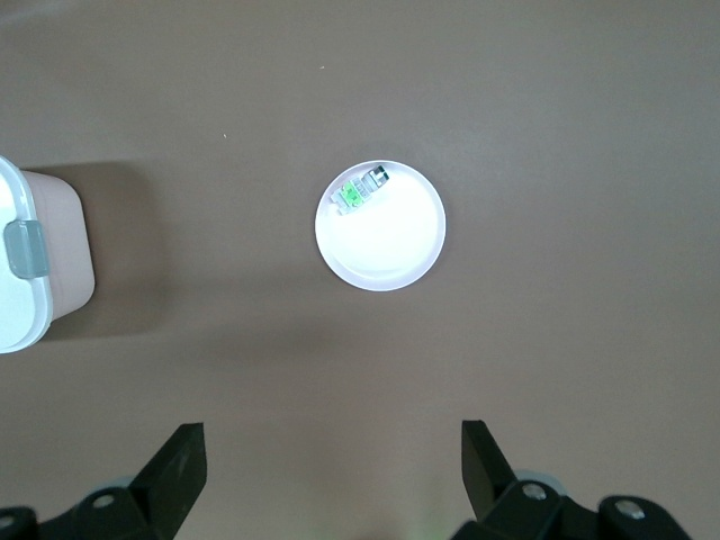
**The surface at [333, 245] — depth? Answer in centimeters. Don't use digits.**
Sixty-three centimetres

**Distance from camera to the surface at [683, 57]: does it exceed 30 centimetres?**
Yes

**the camera and the surface at [668, 375] more than 200 centimetres apart?**
No

